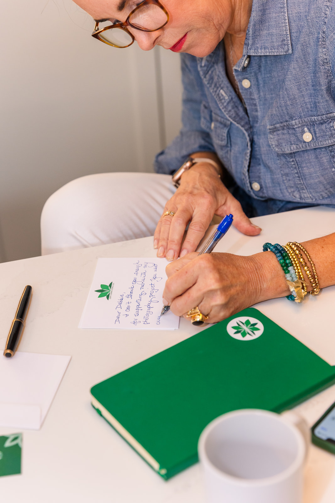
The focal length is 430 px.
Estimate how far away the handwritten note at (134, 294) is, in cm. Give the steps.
Edges: (80, 318), (179, 318)
Actual span parallel to the image plane ≈ 17.7 cm
Span in the image = 179 − 80 = 99 px
Depth = focal length × actual span / span in the image = 430 × 17.7 / 99 = 76.9 cm
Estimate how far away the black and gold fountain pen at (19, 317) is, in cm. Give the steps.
Edges: (30, 285), (7, 357)
Actual span parallel to the image plane ≈ 12.2 cm
Span in the image = √((30 − 7)² + (357 − 285)²) = 76 px
Depth = focal length × actual span / span in the image = 430 × 12.2 / 76 = 69.0 cm
